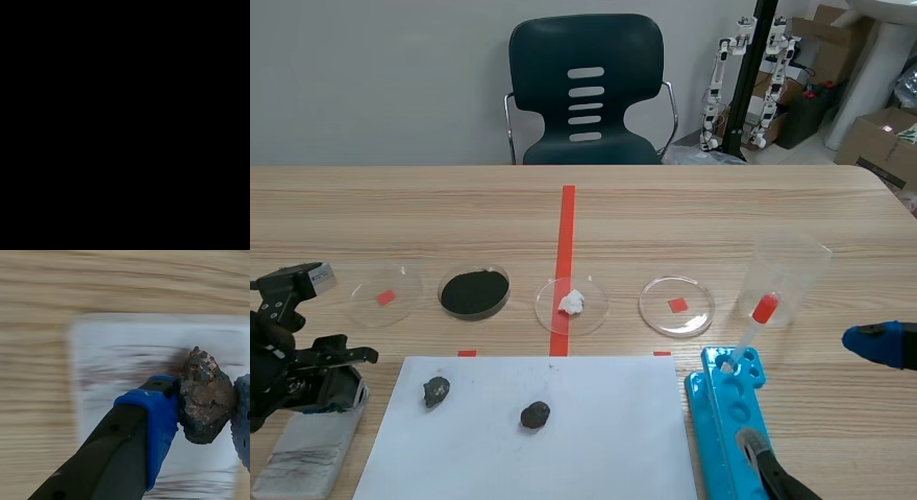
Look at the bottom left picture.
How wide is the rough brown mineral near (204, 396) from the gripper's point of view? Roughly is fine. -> 2 centimetres
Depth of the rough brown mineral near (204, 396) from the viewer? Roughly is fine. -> 14 centimetres
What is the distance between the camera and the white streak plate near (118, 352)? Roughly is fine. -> 12 centimetres
